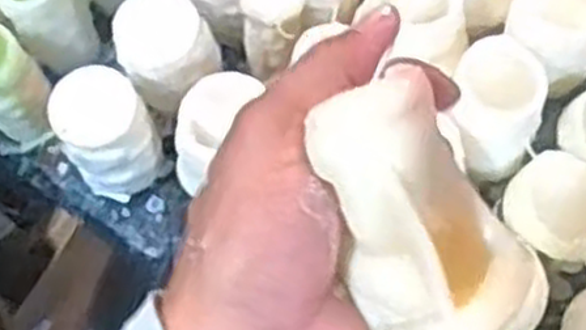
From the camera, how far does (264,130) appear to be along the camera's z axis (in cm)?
30.6

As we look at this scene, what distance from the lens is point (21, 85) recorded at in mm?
717

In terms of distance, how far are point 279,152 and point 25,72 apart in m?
0.451

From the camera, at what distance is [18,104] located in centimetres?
71.9

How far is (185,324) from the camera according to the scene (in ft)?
0.980

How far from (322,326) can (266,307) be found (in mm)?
22

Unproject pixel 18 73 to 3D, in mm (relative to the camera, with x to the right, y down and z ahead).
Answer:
(-192, -64, 700)

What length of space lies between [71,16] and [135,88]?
0.099m

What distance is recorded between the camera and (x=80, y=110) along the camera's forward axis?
0.652 metres

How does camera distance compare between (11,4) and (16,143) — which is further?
(16,143)

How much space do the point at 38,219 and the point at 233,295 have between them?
96.9 cm

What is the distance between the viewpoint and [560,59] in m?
0.690

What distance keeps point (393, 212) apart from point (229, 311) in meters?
0.057

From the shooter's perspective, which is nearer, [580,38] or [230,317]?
[230,317]

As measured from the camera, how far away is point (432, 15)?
0.663 m

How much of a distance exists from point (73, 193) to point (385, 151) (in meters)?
0.512

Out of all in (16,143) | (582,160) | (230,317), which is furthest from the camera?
(16,143)

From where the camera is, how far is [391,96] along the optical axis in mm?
281

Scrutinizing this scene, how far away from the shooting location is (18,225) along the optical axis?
122.1 cm

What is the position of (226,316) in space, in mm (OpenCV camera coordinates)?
(-19, 45, 294)

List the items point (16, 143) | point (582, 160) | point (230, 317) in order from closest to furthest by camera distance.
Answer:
1. point (230, 317)
2. point (582, 160)
3. point (16, 143)

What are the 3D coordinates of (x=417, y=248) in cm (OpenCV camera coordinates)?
(3.7, 2.4, 28.5)
